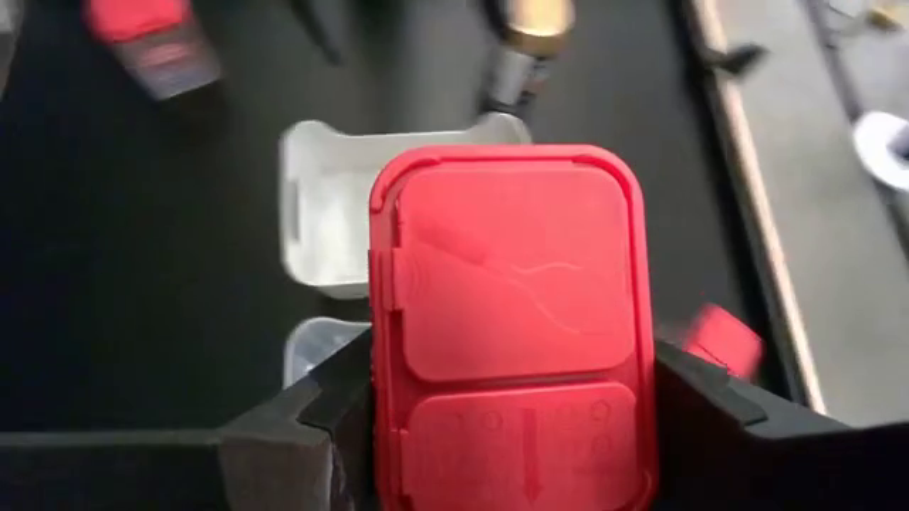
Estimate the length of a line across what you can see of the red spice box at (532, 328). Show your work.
Physical size ≈ 4.9 cm
Opposite edges: (373, 333), (651, 325)
Size in pixels = √((651 − 373)² + (333 − 325)²) = 278 px
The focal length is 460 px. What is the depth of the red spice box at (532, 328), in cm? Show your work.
Depth = focal length × physical size ÷ size in pixels = 460 × 4.9 ÷ 278 = 8.1 cm
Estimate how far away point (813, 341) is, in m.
1.36
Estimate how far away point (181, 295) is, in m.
0.39
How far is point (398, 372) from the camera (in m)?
0.08
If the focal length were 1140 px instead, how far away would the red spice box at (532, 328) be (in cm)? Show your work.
Depth = focal length × physical size ÷ size in pixels = 1140 × 4.9 ÷ 278 = 20.1 cm
